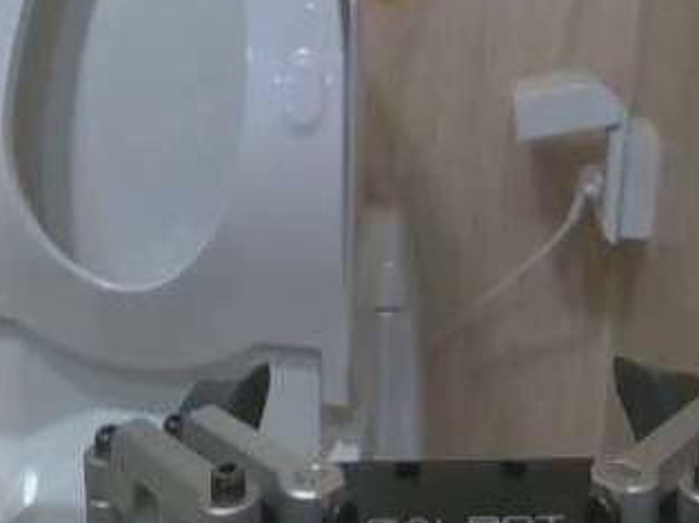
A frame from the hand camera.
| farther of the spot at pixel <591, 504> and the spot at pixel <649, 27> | The spot at pixel <649, 27>. |
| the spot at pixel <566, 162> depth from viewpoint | 835 millimeters. |
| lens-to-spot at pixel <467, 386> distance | 904 millimeters. |
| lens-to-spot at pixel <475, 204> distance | 868 millimeters. |
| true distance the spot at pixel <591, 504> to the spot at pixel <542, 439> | 802 millimeters. |
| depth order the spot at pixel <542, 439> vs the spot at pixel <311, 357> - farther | The spot at pixel <542, 439>. |
